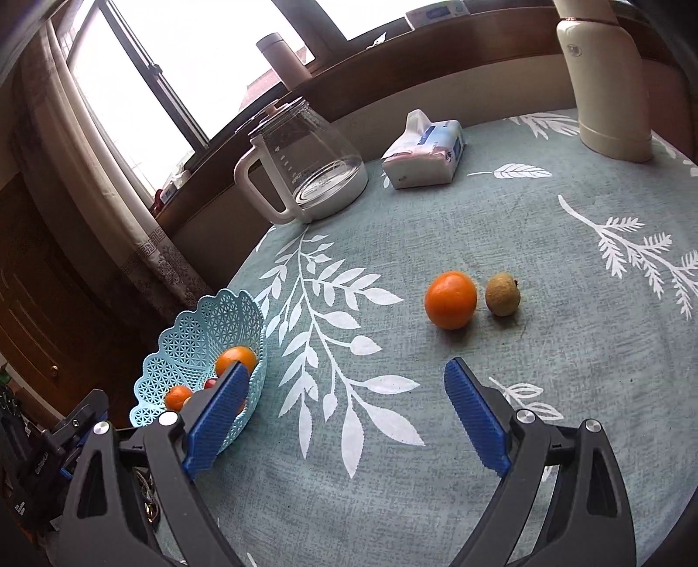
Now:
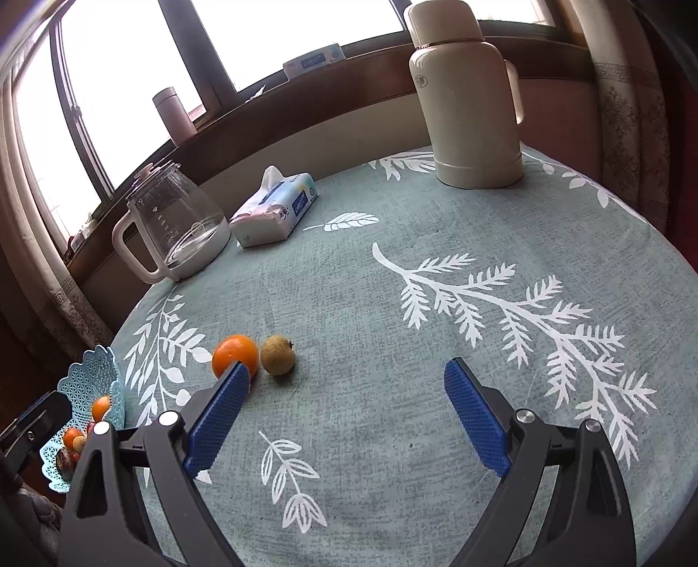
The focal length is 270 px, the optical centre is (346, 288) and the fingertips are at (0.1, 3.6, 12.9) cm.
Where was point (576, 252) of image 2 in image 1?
out of view
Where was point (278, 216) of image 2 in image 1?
[444, 158]
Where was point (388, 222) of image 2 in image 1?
[564, 177]
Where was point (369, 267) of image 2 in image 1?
[562, 217]
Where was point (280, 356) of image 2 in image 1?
[514, 294]
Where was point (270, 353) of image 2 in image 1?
[506, 291]
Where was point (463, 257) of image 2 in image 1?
[635, 221]
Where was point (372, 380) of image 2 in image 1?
[596, 321]
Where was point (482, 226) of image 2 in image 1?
[640, 196]
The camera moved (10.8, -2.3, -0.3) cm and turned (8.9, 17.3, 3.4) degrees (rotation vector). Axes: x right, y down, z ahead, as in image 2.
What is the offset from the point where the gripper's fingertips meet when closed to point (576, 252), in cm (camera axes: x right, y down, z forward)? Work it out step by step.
Match in image 1: out of view, so can't triangulate
Estimated depth ≈ 16.0 cm
Right of the camera ≈ 18.9 cm
Down from the camera ≈ -2.9 cm
Offset = (right, down, depth) - fingertips = (18.9, -2.9, 16.0) - (0.1, 3.6, 12.9) = (18.8, -6.5, 3.1) cm
Between the fingers? no
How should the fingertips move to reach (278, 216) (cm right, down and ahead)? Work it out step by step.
Match in image 1: (444, 158)
Lens distortion: too large to triangulate
Estimated depth ≈ 33.6 cm
Right of the camera ≈ -9.0 cm
Down from the camera ≈ -9.4 cm
Offset = (right, down, depth) - fingertips = (-9.0, -9.4, 33.6) - (0.1, 3.6, 12.9) = (-9.1, -13.0, 20.7) cm
Between the fingers? no
